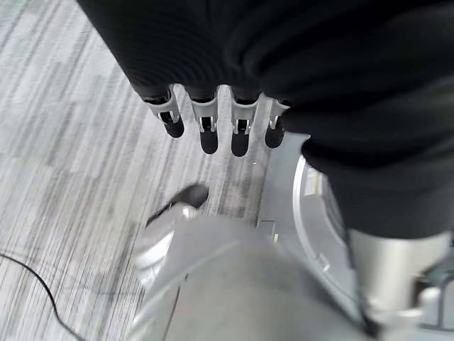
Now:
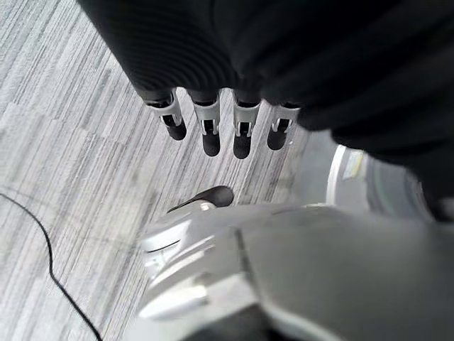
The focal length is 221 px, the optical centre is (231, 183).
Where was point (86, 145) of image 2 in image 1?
[53, 182]
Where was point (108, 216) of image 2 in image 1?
[85, 255]
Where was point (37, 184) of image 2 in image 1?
out of view
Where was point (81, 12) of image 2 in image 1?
[36, 43]
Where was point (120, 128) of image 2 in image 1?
[91, 162]
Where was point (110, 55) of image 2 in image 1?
[72, 88]
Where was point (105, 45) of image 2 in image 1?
[66, 78]
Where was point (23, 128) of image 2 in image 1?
out of view
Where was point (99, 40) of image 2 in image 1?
[59, 73]
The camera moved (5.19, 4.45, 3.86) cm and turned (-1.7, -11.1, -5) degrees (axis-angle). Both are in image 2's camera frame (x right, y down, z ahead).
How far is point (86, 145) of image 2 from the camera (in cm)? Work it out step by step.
Same point in image 1: (53, 182)
Lens distortion: small
Without the rotation = (53, 182) rotated by (1.7, 11.1, 5) degrees = (115, 164)
Parallax in x = 115 - 86 = 29 px
Pixels from centre = 115 - 231 = -116 px
Depth = (focal length * move right - pixels from centre * move ahead) / parallax = (221 * 5.19 - (-116) * 3.86) / 29 = (1146.99 - (-447.76)) / 29 = 1594.75 / 29 = 55.0 cm
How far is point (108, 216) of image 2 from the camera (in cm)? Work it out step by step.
Same point in image 1: (85, 255)
Lens distortion: small
Without the rotation = (85, 255) rotated by (1.7, 11.1, 5) degrees = (136, 231)
Parallax in x = 136 - 108 = 28 px
Pixels from centre = 136 - 231 = -95 px
Depth = (focal length * move right - pixels from centre * move ahead) / parallax = (221 * 5.19 - (-95) * 3.86) / 28 = (1146.99 - (-366.7)) / 28 = 1513.69 / 28 = 54.1 cm
